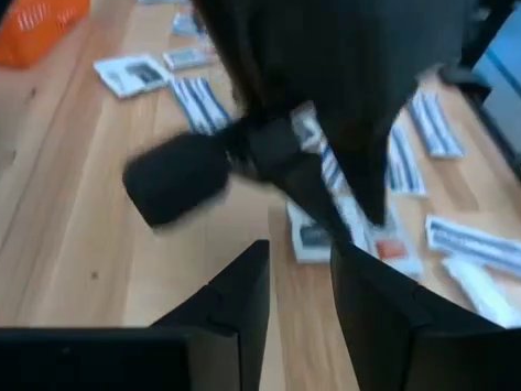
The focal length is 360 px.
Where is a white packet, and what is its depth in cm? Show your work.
Position in the image: (133, 75)
Edges: (102, 80), (167, 71)
Apparent size = √((167 − 102)² + (80 − 71)²) = 66 px
Actual size ≈ 5.8 cm
Distance from the camera = focal length × actual size ÷ apparent size = 360 × 5.8 ÷ 66 = 31.6 cm
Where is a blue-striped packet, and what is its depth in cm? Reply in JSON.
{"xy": [205, 111], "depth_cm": 31.2}
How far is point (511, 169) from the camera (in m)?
0.329
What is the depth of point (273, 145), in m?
0.162
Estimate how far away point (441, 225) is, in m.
0.272
